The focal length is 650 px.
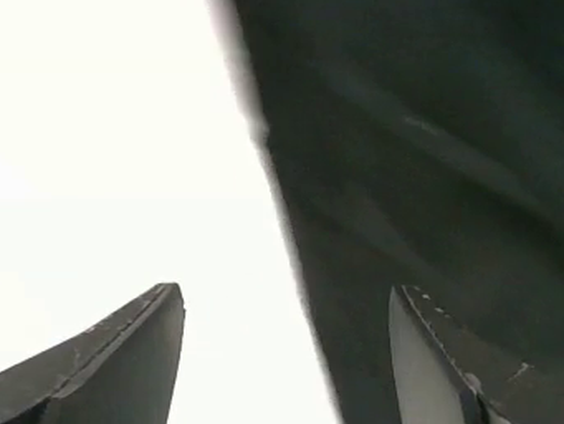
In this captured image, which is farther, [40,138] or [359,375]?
[359,375]

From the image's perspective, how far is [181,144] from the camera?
7.24 inches

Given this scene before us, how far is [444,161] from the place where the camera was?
0.639 ft

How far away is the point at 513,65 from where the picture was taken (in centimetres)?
18.5

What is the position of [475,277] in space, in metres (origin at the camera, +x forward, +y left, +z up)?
(0.210, -0.064, -0.022)

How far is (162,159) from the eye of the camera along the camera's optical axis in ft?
0.61

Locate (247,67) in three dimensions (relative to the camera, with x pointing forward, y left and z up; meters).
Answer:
(0.177, 0.009, 0.039)

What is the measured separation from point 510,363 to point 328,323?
0.405ft

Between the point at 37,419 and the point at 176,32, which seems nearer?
the point at 37,419

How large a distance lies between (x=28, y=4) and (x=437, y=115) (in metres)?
0.11

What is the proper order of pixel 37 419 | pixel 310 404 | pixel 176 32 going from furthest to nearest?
pixel 310 404 > pixel 176 32 > pixel 37 419

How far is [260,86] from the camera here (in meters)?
0.18

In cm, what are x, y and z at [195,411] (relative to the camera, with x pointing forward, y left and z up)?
(22.5, 3.0, -6.9)

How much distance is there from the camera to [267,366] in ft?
0.72

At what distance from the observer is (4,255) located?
0.631 feet

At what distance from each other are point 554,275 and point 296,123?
10.3 centimetres

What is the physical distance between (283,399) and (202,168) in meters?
0.09

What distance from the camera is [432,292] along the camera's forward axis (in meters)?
0.21

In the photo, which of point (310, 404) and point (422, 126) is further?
point (310, 404)

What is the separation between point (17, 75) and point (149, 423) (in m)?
0.10

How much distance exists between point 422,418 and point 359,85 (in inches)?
4.04

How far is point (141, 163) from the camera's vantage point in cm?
18.5

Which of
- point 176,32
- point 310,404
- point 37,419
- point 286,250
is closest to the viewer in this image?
point 37,419
